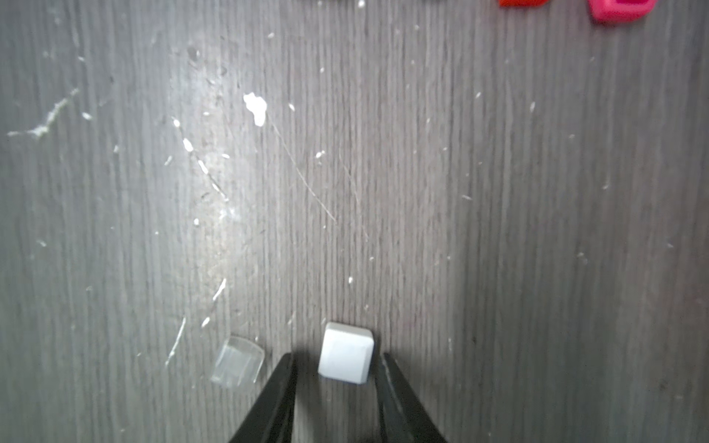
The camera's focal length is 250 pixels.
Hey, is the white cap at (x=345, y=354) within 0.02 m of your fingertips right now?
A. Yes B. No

A. Yes

